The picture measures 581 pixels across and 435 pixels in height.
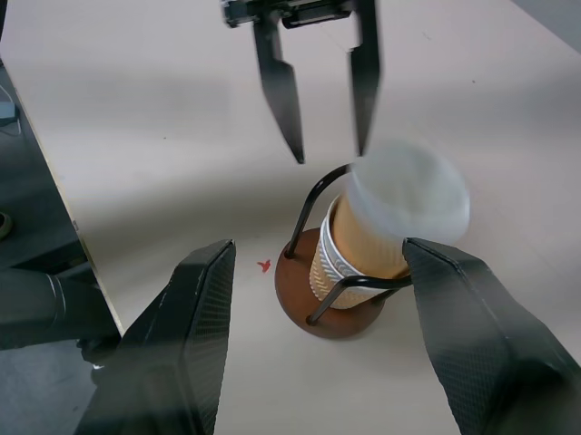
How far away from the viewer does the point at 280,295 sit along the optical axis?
31.7 cm

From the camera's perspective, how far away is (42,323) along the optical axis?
17.14 inches

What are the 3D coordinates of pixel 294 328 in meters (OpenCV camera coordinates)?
(0.007, 0.096, 0.309)

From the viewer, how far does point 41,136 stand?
36.9 cm

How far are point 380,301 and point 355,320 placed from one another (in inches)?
1.18

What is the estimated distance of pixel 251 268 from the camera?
32.9cm

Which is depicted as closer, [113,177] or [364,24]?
[364,24]

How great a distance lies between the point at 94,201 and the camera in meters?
0.341

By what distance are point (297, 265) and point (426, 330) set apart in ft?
0.799

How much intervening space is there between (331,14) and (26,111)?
0.367 metres

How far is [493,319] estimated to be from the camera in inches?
2.49

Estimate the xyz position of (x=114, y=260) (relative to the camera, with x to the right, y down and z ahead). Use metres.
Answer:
(-0.153, 0.039, 0.318)

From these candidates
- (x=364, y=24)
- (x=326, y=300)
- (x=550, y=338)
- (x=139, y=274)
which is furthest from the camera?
(x=139, y=274)

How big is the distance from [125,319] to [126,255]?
5.8cm

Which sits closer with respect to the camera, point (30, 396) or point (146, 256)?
point (146, 256)

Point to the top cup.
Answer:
[409,205]

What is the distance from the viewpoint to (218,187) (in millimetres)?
364

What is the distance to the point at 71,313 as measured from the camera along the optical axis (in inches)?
18.72
